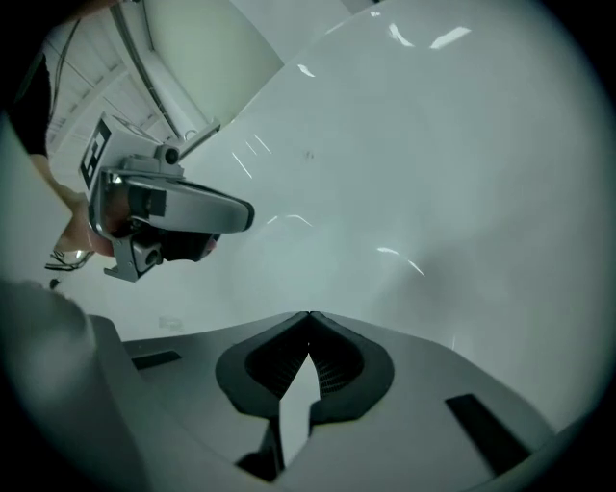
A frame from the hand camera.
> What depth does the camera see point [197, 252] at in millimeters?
133 mm
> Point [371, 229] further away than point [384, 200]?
Yes
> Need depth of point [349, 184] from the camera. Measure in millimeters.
284 mm
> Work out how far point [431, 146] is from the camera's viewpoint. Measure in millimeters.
168 mm
